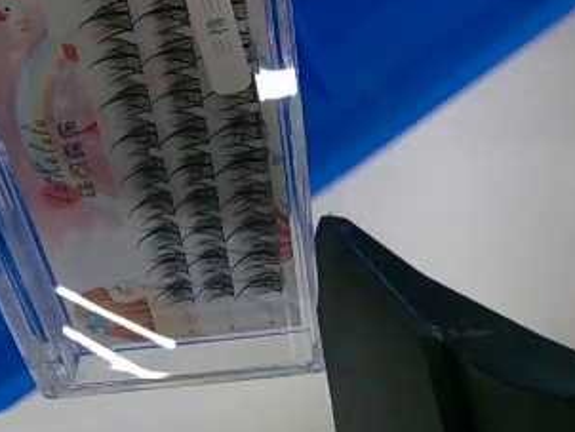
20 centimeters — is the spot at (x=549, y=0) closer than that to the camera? no
